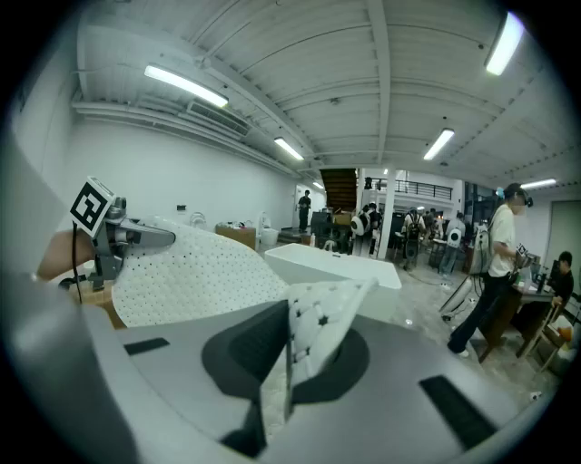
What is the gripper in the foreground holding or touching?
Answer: White fabric with a dark pattern
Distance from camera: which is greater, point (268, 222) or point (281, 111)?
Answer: That would be point (268, 222).
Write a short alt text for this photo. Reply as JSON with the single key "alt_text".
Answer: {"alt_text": "Fisheye view from a gripper holding white patterned fabric in a busy workshop with people in the background"}
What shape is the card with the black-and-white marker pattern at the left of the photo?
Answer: Square
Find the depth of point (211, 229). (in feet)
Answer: About 9.9 feet from the camera.
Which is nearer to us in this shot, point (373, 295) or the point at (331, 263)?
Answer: It looks like point (373, 295) is nearer.
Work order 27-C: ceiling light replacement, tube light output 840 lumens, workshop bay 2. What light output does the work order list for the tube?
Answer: 840 lumens
